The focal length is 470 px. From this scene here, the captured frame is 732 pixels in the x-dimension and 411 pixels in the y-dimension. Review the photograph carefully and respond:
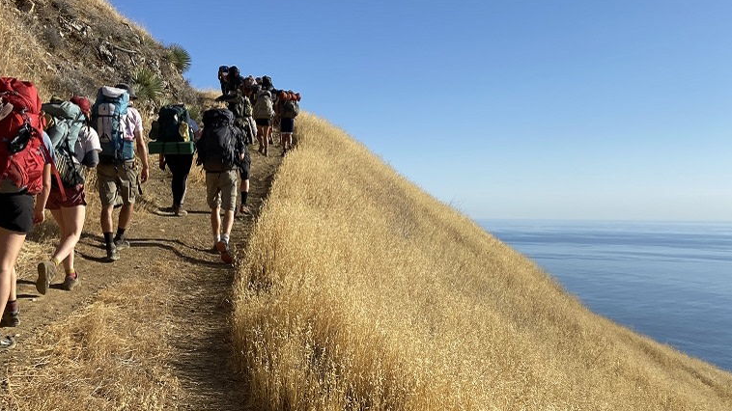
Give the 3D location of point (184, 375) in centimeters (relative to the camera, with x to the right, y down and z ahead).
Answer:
(-139, 130, 371)

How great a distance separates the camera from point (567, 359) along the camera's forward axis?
9587 millimetres

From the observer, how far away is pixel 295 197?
30.9 feet

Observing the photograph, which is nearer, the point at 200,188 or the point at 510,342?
the point at 510,342

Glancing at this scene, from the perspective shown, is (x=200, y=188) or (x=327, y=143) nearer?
(x=200, y=188)

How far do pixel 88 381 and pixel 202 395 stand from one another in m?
0.75

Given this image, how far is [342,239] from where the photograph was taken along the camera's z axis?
24.9ft

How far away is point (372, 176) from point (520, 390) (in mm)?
11978

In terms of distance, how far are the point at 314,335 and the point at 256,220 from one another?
427cm

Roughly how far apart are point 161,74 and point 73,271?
45.2 feet

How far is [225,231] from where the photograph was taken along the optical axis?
701 cm

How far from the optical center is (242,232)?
831 cm

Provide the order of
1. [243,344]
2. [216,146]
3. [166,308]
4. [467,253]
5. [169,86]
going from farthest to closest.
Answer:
[169,86] > [467,253] > [216,146] > [166,308] > [243,344]

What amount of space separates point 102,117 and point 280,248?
2.77 meters

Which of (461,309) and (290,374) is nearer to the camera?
(290,374)

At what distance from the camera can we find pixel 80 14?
14807mm

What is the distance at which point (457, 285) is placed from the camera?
1013 cm

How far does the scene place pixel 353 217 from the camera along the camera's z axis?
1005 centimetres

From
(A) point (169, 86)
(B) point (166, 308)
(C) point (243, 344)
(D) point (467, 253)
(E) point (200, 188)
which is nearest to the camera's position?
(C) point (243, 344)

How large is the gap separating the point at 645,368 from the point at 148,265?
472 inches

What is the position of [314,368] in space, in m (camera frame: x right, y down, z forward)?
(-0.38, 1.20, 3.59)

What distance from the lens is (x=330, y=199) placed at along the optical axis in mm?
10586

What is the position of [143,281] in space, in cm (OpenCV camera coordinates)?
(-257, 86, 549)
